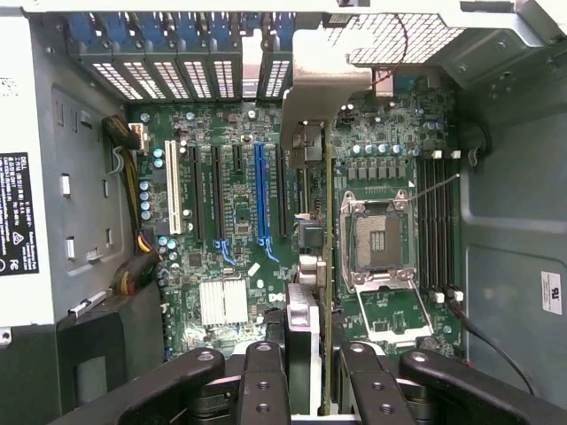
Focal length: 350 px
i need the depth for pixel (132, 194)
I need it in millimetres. 317 mm
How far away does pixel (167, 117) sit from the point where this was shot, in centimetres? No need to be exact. 33 cm
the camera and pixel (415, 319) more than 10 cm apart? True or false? true
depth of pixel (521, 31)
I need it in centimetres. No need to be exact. 22 cm
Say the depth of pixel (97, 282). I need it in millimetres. 245 mm
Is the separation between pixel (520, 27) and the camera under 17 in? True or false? true
